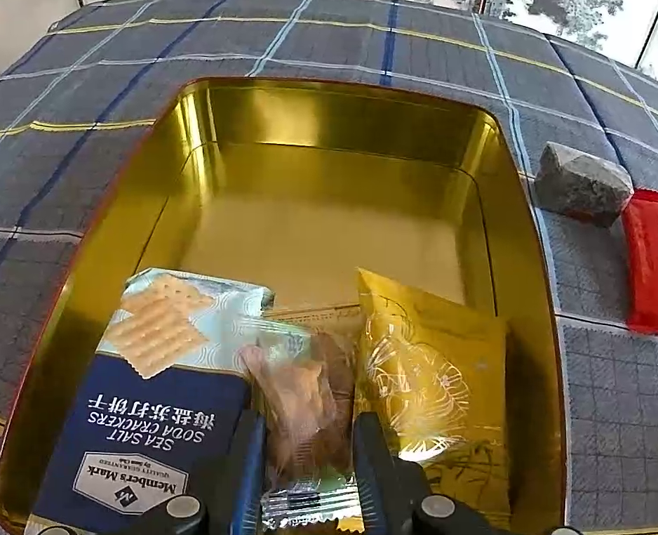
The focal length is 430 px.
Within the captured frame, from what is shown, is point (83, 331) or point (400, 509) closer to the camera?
point (400, 509)

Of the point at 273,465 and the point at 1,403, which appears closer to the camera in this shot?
the point at 273,465

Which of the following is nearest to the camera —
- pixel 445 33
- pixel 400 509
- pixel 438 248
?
pixel 400 509

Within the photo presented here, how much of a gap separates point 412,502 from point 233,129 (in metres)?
0.228

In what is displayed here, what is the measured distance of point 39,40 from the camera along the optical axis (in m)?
0.418

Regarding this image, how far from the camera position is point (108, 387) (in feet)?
0.385

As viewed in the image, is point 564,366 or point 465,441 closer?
point 465,441

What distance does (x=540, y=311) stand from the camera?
147 mm

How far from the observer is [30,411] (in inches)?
4.46

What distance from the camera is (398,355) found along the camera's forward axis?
14.2 centimetres

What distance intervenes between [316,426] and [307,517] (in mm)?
27

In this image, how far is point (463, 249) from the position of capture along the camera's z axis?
0.719 ft

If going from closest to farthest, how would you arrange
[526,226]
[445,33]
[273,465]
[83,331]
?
[273,465]
[83,331]
[526,226]
[445,33]

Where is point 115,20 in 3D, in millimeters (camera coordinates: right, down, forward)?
(-261, -321, 433)

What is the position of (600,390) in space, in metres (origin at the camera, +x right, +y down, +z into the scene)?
(0.134, 0.056, 0.174)

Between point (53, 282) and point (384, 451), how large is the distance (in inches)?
7.48

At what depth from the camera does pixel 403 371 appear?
5.40 inches

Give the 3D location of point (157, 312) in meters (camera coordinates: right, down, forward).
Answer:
(-0.062, 0.015, 0.146)

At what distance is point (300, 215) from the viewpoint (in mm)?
226

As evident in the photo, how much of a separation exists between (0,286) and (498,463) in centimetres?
25.7

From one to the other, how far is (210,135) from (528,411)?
0.739 feet

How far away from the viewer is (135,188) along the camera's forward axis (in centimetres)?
18.4

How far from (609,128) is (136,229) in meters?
0.396
